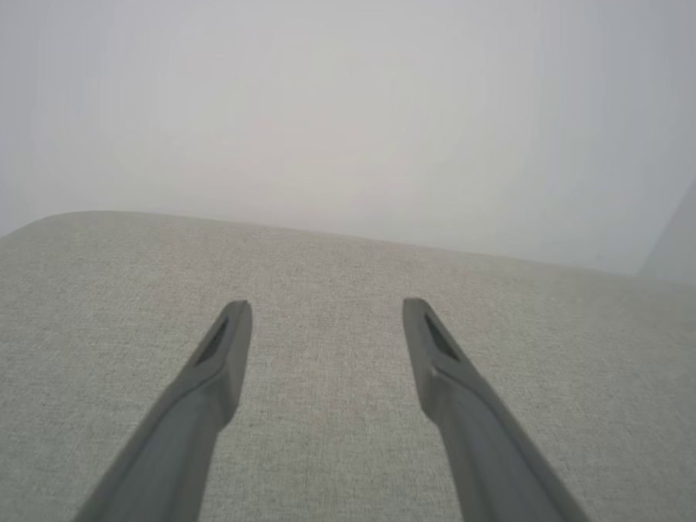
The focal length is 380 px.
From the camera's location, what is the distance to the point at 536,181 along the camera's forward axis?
66.2cm

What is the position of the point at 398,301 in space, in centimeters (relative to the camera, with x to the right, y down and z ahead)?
(4.7, 3.7, 35.6)

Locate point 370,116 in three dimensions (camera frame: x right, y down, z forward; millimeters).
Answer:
(35, -229, 590)

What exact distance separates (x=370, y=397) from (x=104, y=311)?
220 mm

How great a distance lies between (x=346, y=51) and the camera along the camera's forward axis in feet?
1.774

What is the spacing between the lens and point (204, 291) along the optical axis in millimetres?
334

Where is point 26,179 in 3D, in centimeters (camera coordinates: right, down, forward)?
(-54.4, -13.8, 60.0)

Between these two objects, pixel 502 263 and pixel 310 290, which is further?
pixel 502 263

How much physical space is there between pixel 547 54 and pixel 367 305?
0.503m

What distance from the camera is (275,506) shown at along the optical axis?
19.5 cm

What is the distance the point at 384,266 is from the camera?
1.356ft

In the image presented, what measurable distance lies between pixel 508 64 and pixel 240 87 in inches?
16.09

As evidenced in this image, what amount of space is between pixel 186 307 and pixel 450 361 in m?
0.280

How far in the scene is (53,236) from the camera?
397mm

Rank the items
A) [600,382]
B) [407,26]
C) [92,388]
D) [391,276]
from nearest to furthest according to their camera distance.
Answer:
1. [92,388]
2. [600,382]
3. [391,276]
4. [407,26]

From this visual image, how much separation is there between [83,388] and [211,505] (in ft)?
0.375

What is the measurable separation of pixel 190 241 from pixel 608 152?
0.683 m

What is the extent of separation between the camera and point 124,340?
271 millimetres

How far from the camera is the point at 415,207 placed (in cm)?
66.9

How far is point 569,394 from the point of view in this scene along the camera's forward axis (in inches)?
11.34

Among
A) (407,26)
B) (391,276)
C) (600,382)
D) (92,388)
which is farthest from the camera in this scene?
(407,26)

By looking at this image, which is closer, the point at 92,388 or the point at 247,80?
the point at 92,388

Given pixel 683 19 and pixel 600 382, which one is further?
pixel 683 19
